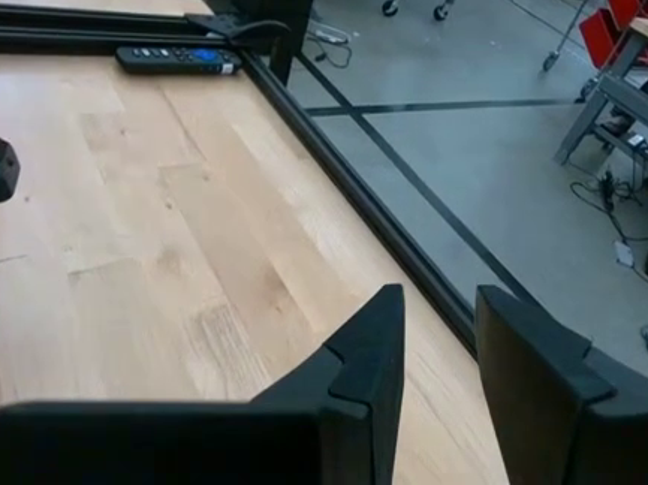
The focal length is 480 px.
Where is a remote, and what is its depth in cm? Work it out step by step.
Pixel: (145, 60)
Opposite edges: (117, 60), (240, 60)
Apparent span = 240 - 117 = 123 px
Real span ≈ 13.7 cm
Distance = focal length × real span / apparent span = 480 × 13.7 / 123 = 53.5 cm
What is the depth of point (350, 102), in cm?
246.8
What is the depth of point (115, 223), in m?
0.383
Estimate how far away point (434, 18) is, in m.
3.983
